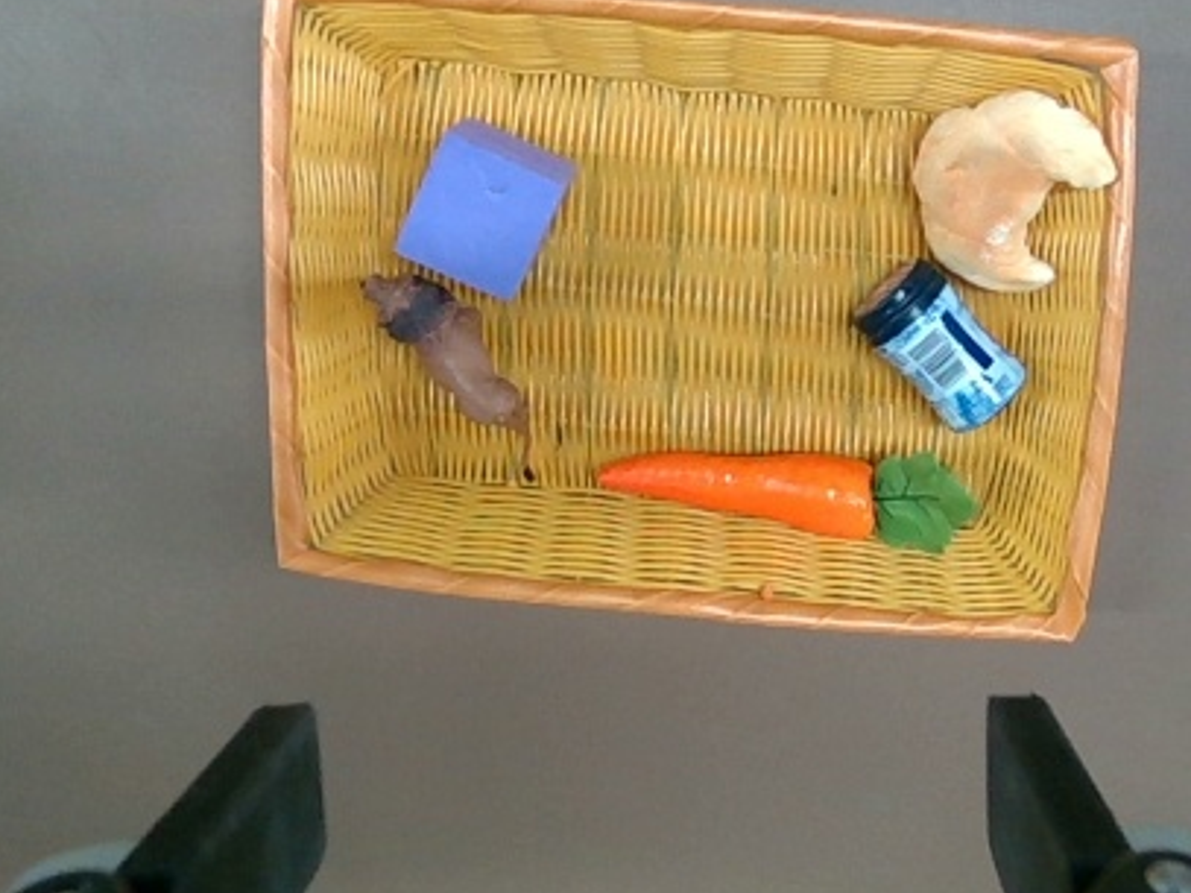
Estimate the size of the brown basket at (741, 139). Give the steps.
True size ≈ 39.2 cm
Edge pixels: (267, 276), (1122, 344)
Size in pixels = √((1122 - 267)² + (344 - 276)²) = 858 px
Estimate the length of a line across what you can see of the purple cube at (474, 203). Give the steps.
True size ≈ 6.0 cm
Edge pixels: (422, 180), (545, 235)
Size in pixels = √((545 - 422)² + (235 - 180)²) = 135 px
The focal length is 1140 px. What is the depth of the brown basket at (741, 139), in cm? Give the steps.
Distance from the camera = focal length × true size / size in pixels = 1140 × 39.2 / 858 = 52.1 cm
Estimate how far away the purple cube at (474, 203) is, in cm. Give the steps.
Distance from the camera = focal length × true size / size in pixels = 1140 × 6.0 / 135 = 50.7 cm
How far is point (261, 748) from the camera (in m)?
0.134
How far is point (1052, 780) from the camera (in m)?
0.124
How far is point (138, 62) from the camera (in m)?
0.570
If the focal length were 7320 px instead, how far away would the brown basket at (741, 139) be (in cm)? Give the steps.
Distance from the camera = focal length × true size / size in pixels = 7320 × 39.2 / 858 = 334.4 cm
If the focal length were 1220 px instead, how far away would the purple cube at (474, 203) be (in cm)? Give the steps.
Distance from the camera = focal length × true size / size in pixels = 1220 × 6.0 / 135 = 54.2 cm
